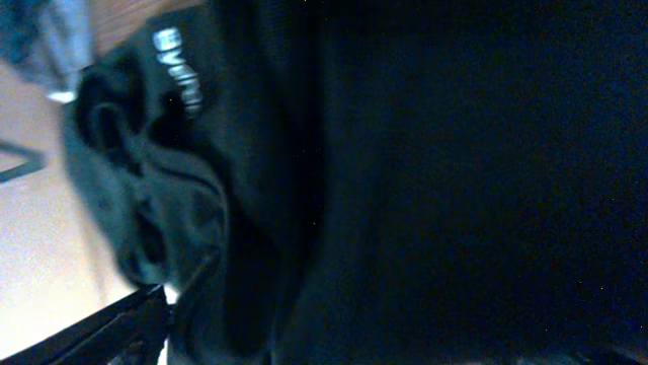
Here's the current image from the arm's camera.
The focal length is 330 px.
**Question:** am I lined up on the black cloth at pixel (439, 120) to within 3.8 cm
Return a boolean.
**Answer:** False

